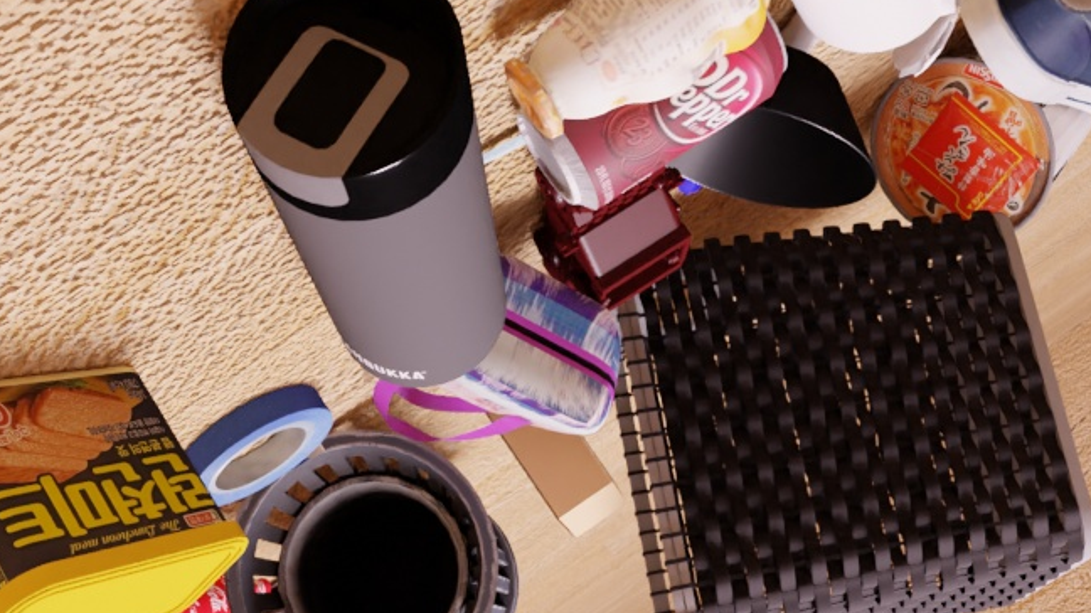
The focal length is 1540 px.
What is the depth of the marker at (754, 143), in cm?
84.6
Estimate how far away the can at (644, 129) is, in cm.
70.0
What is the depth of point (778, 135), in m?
0.76
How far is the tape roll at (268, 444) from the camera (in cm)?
86.7
